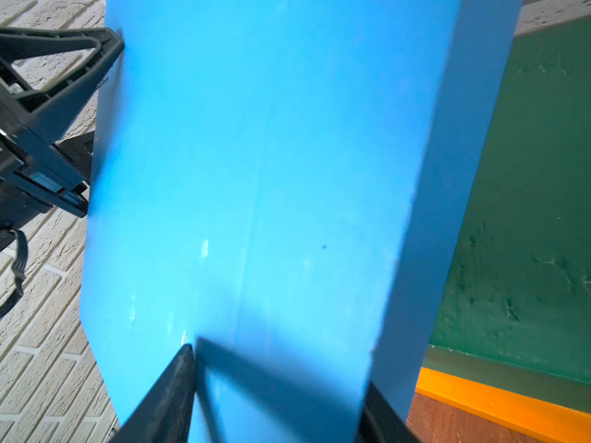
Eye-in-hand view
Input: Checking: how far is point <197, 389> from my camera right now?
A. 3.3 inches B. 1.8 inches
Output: A
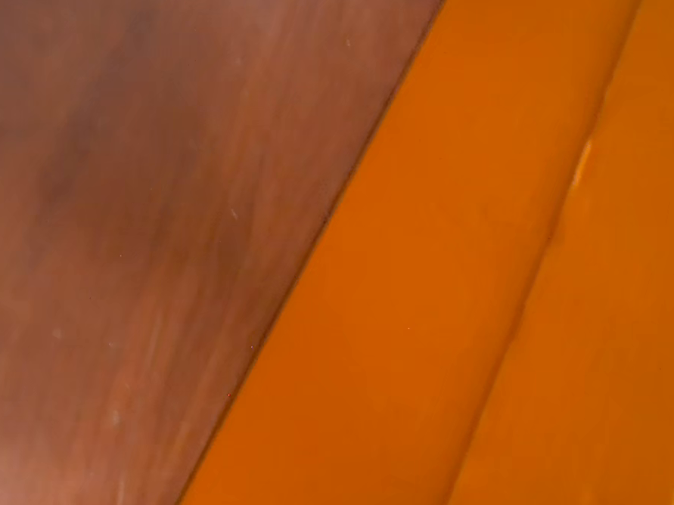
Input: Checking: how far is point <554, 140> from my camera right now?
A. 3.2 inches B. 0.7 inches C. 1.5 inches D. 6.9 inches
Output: D
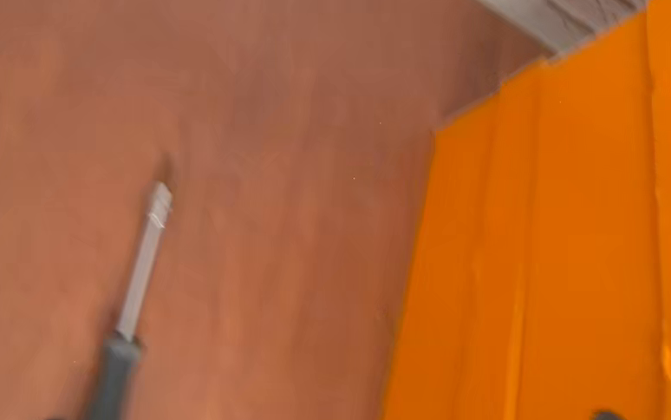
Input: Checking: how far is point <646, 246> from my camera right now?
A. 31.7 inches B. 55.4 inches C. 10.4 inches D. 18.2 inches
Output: C
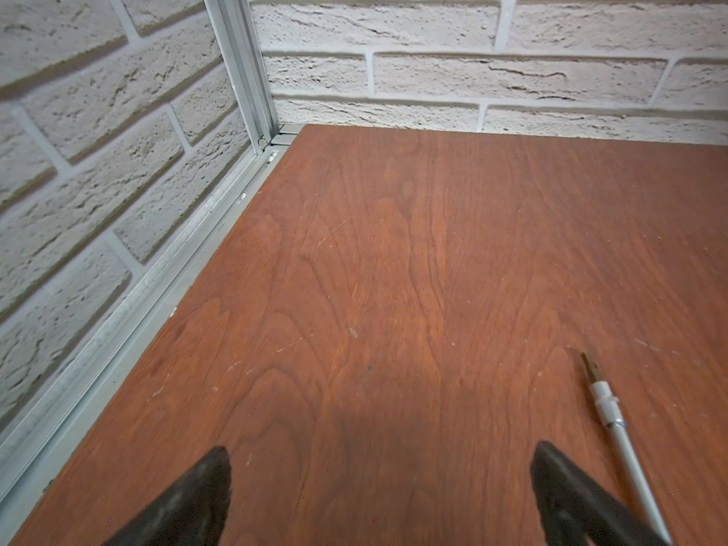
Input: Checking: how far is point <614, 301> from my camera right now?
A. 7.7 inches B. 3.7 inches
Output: A
